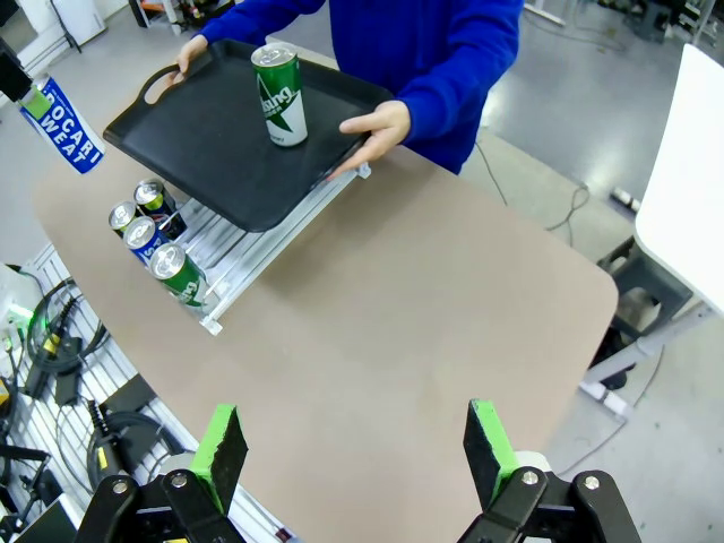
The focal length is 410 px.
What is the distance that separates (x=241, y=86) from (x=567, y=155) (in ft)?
6.077

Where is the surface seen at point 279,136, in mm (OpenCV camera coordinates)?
(-110, -193, 516)

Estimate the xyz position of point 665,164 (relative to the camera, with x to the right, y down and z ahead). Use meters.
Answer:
(0.682, -0.263, 0.722)

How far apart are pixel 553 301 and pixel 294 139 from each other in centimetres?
44.9

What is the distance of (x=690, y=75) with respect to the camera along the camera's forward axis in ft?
2.930

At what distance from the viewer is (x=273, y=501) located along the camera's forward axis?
0.487 meters

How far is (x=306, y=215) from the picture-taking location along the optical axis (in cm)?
66.8

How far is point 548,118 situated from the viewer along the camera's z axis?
6.655 ft

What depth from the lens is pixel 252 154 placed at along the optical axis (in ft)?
1.729

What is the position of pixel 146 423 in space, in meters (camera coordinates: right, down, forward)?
(-0.404, 0.265, 0.664)

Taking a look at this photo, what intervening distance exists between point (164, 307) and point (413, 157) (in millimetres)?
502

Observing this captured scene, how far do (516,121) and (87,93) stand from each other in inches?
116.68

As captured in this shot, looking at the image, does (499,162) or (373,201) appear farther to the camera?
(499,162)

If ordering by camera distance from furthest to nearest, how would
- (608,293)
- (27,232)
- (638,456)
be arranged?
(27,232), (638,456), (608,293)

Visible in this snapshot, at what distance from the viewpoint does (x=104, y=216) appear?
0.710 m

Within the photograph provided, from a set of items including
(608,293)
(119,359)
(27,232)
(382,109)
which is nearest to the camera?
(382,109)

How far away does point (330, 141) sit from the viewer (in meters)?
0.532

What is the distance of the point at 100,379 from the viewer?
2.351 feet

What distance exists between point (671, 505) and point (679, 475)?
12.9 cm

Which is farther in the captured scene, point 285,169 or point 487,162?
point 487,162

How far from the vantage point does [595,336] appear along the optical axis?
0.560 meters

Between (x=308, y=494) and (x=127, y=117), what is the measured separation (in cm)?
64.2
